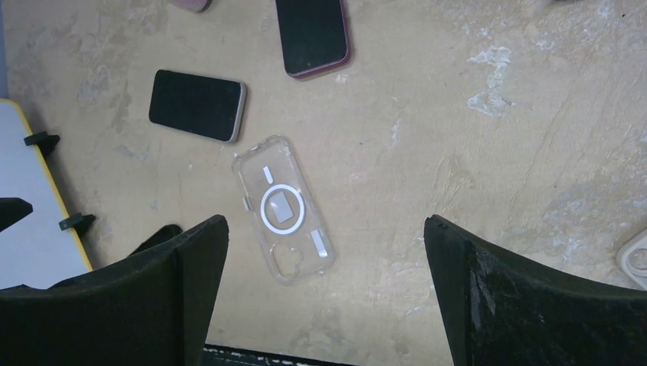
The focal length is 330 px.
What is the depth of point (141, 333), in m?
0.08
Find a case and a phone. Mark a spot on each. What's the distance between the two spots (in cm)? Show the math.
Case: pixel (277, 198), depth ≈ 36.4 cm
Phone: pixel (196, 102), depth ≈ 39.5 cm
Difference in the image plane ≈ 15.3 cm
Depth difference = 39.5 - 36.4 = 3.1 cm
Total distance = √(difference in the image plane² + depth difference²) = √(15.3² + 3.1²) = 15.6 cm
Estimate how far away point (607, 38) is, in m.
0.25
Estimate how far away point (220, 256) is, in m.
0.14
